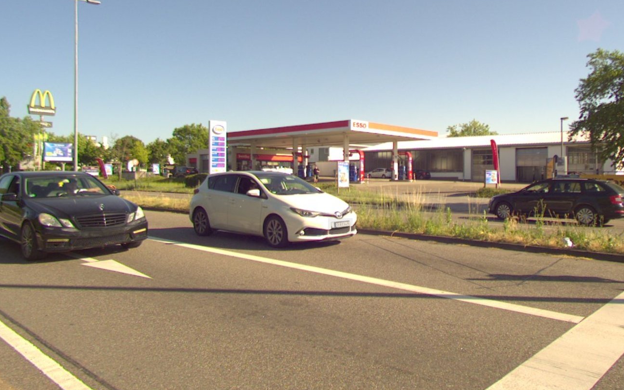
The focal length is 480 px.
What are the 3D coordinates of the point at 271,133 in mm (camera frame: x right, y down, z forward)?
(-4452, -6672, 53805)

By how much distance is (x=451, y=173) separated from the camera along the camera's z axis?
63.5m

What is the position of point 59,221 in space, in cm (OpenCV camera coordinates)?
(-440, 43, 897)

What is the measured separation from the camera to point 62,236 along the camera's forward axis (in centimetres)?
896

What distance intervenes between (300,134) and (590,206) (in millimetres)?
38076

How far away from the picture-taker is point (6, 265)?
8.24 metres

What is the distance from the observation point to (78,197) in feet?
32.8

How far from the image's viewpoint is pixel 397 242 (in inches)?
394

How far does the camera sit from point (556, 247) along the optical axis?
8.20 m

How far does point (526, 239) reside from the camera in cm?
892

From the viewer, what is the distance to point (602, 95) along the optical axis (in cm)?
2339

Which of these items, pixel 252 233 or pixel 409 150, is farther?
pixel 409 150

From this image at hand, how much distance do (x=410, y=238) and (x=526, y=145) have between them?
2032 inches

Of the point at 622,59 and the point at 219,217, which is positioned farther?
the point at 622,59

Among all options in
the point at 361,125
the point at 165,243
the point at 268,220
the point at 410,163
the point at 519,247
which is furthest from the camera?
the point at 410,163

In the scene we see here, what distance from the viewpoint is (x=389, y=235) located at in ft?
35.0

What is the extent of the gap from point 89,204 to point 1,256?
164 centimetres

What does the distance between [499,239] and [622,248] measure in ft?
6.85

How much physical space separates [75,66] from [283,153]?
171ft

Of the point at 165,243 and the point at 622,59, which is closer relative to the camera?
the point at 165,243

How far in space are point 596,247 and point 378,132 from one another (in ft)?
135

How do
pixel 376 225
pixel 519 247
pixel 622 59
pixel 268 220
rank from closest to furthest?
pixel 519 247 → pixel 268 220 → pixel 376 225 → pixel 622 59

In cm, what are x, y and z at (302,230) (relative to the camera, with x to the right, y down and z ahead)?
(-16, 63, 898)
